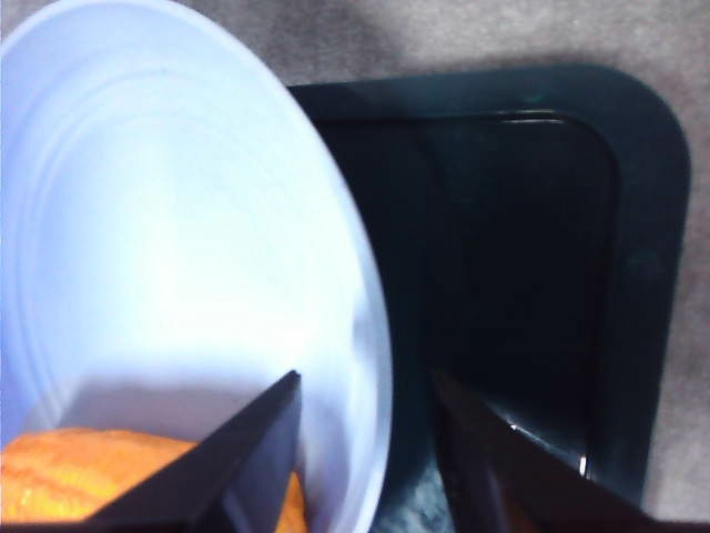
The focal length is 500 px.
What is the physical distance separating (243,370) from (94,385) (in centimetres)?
7.9

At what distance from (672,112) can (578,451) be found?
7.6cm

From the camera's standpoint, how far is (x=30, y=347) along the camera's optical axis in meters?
0.21

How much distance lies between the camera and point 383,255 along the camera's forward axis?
13.7 cm

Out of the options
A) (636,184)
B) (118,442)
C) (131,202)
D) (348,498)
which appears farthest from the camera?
(131,202)

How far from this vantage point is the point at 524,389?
12.2cm

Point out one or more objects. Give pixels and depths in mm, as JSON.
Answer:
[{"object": "light blue plate", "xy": [168, 222], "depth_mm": 173}, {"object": "flat black tray", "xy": [521, 222], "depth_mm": 118}, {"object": "orange-yellow corn", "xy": [78, 472], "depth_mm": 148}]

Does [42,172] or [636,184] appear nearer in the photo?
[636,184]

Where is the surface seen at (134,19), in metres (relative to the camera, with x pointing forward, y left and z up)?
(0.137, 0.062, 0.067)

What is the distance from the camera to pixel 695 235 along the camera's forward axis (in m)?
0.11

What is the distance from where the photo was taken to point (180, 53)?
138mm

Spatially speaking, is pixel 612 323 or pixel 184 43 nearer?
pixel 612 323

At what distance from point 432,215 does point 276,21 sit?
0.253 ft

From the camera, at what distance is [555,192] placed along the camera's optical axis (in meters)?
0.11

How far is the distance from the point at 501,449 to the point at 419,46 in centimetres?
9.9

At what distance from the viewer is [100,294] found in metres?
0.20

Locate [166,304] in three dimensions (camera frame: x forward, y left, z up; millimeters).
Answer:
(179, 70, -14)

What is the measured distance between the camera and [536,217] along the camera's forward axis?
11.7 centimetres
